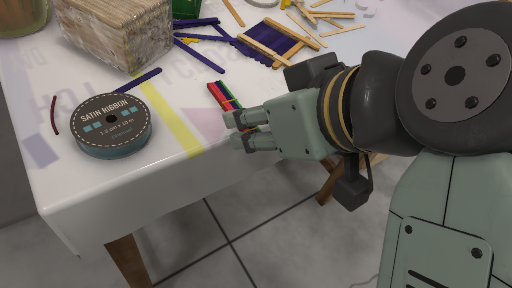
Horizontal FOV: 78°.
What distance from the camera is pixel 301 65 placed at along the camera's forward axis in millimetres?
243

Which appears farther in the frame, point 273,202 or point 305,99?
point 273,202

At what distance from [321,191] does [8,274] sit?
39.66 inches

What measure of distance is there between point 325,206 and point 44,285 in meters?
0.94

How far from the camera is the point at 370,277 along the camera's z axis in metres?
1.07

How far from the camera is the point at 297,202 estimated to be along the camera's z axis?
47.11 inches

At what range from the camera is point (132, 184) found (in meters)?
0.34

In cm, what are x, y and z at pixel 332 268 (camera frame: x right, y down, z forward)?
(26.0, 42.2, 106.6)

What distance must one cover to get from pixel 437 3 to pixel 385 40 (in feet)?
0.59

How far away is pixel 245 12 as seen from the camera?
568 millimetres

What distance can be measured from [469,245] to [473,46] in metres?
0.08

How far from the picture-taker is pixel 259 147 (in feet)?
1.01

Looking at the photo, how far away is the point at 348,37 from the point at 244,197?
0.75 meters

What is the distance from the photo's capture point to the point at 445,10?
648 millimetres

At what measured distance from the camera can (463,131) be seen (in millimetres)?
132

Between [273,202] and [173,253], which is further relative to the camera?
[273,202]

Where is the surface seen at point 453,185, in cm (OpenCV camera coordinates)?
(8.8, 1.9, 14.0)

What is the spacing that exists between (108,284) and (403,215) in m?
1.00

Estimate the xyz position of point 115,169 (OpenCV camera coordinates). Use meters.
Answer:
(-0.152, 0.028, 0.339)

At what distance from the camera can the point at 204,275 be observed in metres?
0.99

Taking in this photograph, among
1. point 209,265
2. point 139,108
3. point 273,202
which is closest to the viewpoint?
point 139,108

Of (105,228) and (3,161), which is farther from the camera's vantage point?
(3,161)

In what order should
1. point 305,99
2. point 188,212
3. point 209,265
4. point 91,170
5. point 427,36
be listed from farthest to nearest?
point 188,212, point 209,265, point 91,170, point 305,99, point 427,36
